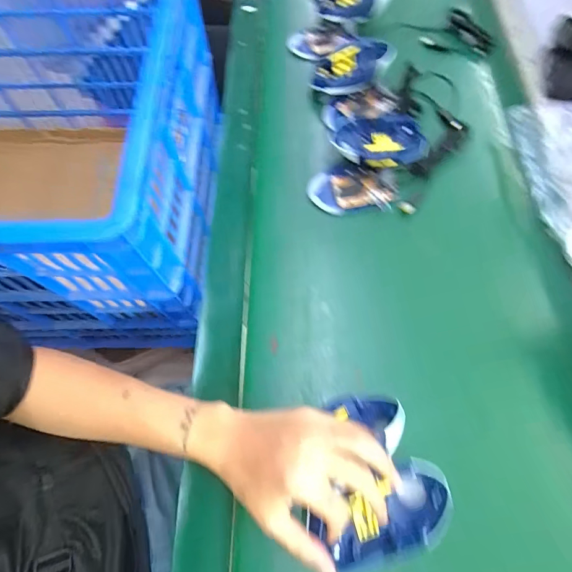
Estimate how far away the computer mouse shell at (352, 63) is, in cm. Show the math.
Edges: (313, 90), (389, 45)
Physical span ≈ 12.8 cm
Span in pixels = √((389 − 313)² + (90 − 45)²) = 88 px
Focal length ≈ 350 px
Distance = focal length × physical span / span in pixels = 350 × 12.8 / 88 = 50.9 cm
